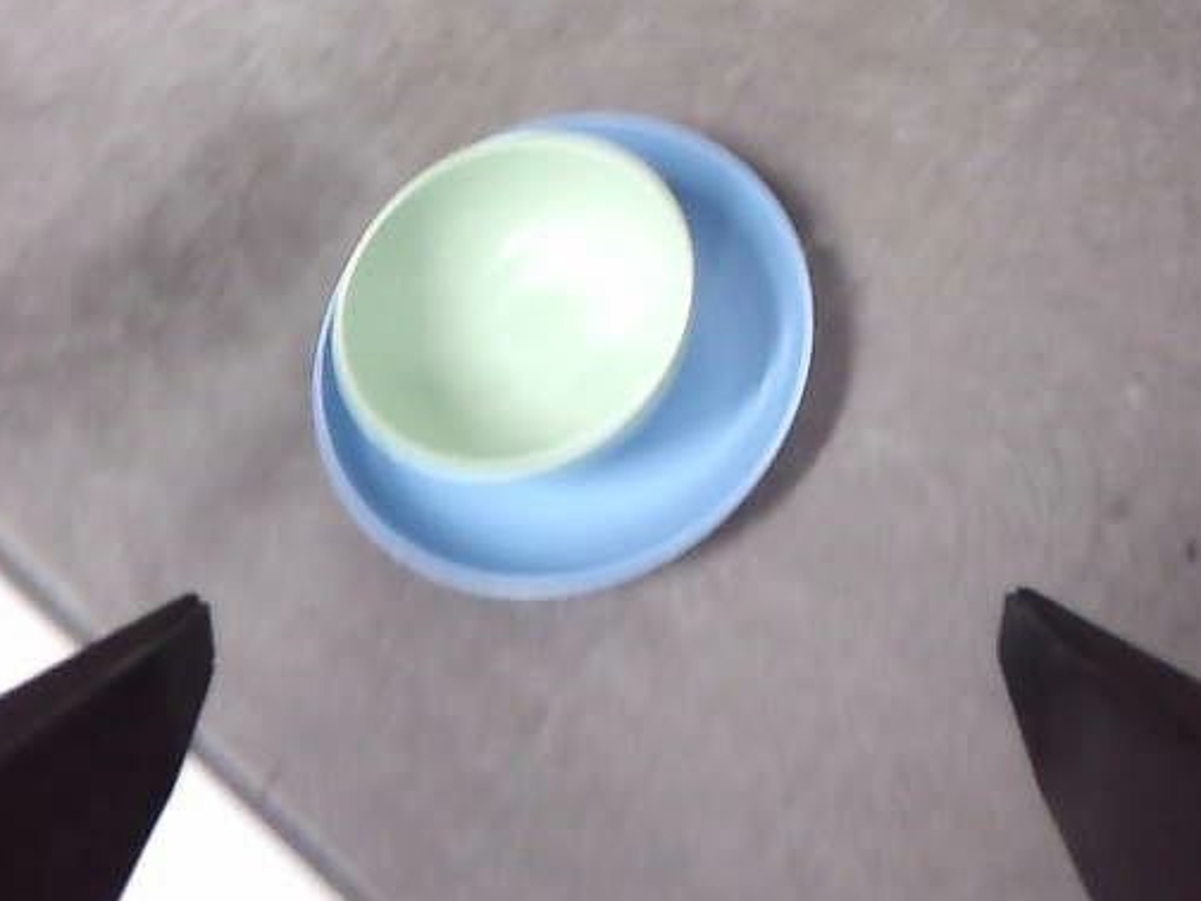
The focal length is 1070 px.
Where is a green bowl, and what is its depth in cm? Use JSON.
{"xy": [515, 318], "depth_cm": 43.2}
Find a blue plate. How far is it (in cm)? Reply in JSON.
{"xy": [589, 525], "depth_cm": 39.3}
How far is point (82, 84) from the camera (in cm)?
57.4
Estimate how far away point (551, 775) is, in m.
0.373
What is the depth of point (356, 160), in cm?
50.3
